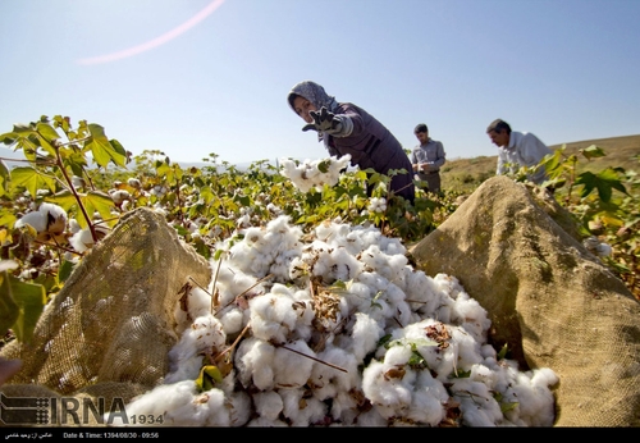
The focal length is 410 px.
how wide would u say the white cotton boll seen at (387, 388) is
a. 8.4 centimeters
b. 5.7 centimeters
a
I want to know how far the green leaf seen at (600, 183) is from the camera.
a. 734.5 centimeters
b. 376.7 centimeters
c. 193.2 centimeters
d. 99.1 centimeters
d
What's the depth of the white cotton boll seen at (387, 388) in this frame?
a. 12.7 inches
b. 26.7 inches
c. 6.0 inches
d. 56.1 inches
b
